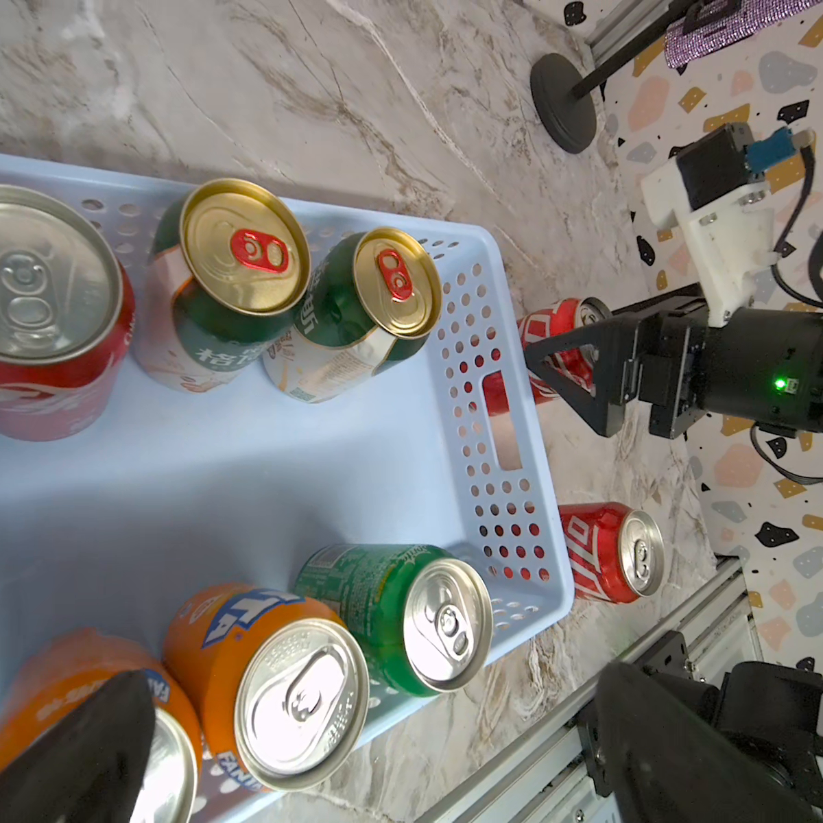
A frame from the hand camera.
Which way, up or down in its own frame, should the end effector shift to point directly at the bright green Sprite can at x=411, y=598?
Down
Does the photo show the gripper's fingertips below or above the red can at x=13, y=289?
Below
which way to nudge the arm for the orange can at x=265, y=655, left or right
Left
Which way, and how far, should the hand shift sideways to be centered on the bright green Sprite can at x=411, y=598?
Right 1.7 cm
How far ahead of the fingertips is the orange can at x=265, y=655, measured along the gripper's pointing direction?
About 5.0 cm
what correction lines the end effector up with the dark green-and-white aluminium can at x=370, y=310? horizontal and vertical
Left 0.1 cm, up 3.8 cm
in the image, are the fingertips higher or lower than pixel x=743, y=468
Lower
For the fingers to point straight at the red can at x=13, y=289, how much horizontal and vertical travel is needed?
Left 10.9 cm, up 6.0 cm
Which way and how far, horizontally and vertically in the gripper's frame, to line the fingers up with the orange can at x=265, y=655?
Left 3.8 cm, down 5.3 cm
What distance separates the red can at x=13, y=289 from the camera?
About 13.9 cm
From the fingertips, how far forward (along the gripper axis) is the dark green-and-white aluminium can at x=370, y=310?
About 14.7 cm
